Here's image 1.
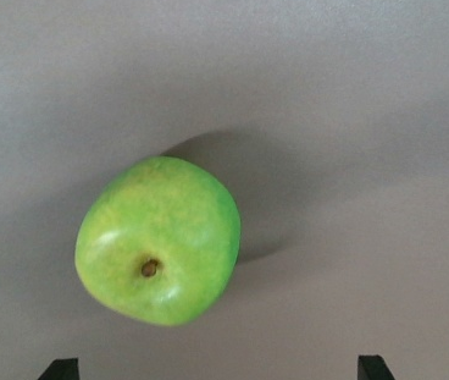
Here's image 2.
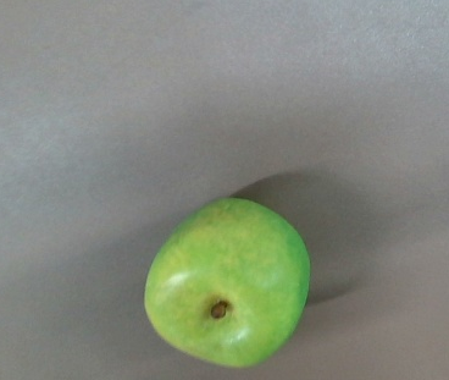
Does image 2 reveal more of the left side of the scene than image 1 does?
yes
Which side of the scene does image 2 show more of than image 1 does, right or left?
left
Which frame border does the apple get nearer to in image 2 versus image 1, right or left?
right
